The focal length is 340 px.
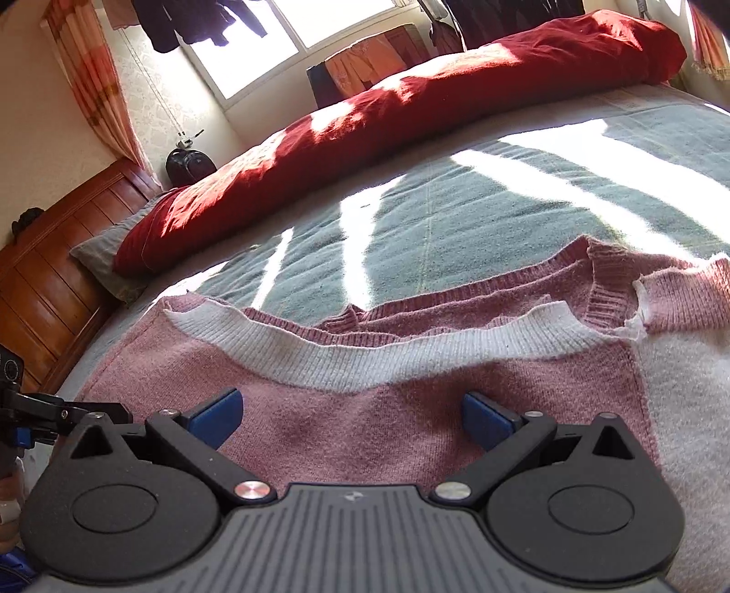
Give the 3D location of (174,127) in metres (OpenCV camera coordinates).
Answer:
(-1.163, -1.217, 1.747)

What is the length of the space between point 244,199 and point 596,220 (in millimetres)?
716

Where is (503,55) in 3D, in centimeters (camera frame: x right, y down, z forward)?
(30.0, -51.6, 48.3)

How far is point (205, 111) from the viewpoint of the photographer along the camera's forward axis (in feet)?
6.684

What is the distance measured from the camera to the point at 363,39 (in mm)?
1285

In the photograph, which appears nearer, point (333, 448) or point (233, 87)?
point (333, 448)

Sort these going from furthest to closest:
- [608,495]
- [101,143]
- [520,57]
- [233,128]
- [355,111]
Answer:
[233,128], [101,143], [355,111], [520,57], [608,495]

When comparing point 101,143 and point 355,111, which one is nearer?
point 355,111

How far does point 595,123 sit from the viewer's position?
0.342 m

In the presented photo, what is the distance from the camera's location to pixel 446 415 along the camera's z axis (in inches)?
5.69

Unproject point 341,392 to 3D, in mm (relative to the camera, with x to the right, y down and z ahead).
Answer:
(-7, 45, 191)

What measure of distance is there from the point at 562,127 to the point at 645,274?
14.62 inches

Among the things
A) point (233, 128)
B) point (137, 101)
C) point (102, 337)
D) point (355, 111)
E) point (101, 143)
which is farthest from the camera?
point (233, 128)

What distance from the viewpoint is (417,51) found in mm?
1336

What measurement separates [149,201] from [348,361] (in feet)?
5.395

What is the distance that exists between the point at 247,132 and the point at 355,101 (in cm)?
203.2

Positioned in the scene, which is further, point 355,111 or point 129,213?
point 129,213

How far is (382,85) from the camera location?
67.9cm

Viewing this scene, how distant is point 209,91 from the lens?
2.087 metres

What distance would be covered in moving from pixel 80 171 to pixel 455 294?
1.758 m

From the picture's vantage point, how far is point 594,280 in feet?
0.532

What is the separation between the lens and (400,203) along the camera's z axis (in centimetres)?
42.4

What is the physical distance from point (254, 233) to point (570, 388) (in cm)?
69.1
